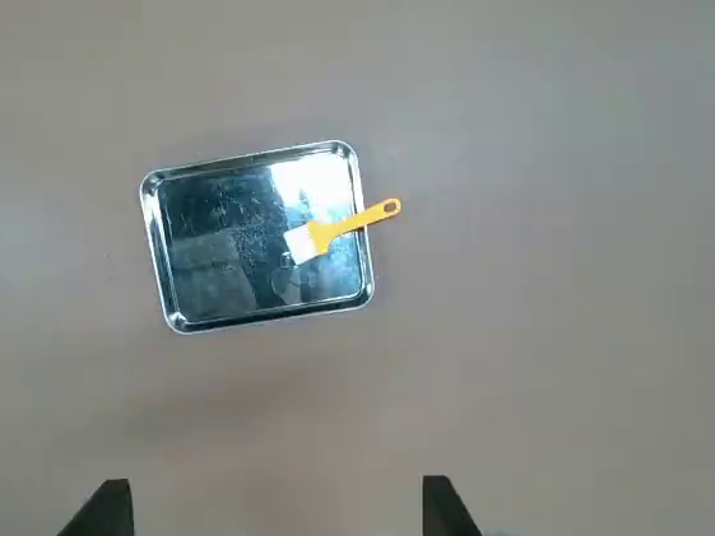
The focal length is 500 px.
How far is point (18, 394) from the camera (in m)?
0.66
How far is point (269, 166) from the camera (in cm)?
60.3
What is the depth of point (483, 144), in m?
0.59
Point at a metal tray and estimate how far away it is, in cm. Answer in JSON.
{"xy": [221, 215], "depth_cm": 61.5}
